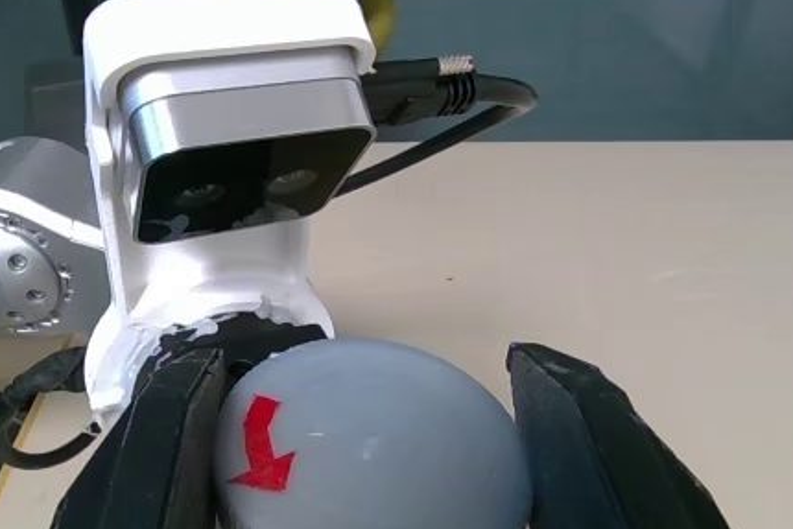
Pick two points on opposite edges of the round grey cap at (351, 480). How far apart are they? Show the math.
True size ≈ 4.6 cm
Edges: (216, 480), (528, 480)
Size in the image = 528 - 216 = 312 px
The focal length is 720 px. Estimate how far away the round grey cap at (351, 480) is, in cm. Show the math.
Distance from the camera = focal length * true size / size in the image = 720 * 4.6 / 312 = 10.6 cm
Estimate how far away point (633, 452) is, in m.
0.09
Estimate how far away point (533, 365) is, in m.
0.11
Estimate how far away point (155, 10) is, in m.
0.13
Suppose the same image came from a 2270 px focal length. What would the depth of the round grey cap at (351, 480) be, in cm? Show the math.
Distance from the camera = focal length * true size / size in the image = 2270 * 4.6 / 312 = 33.5 cm
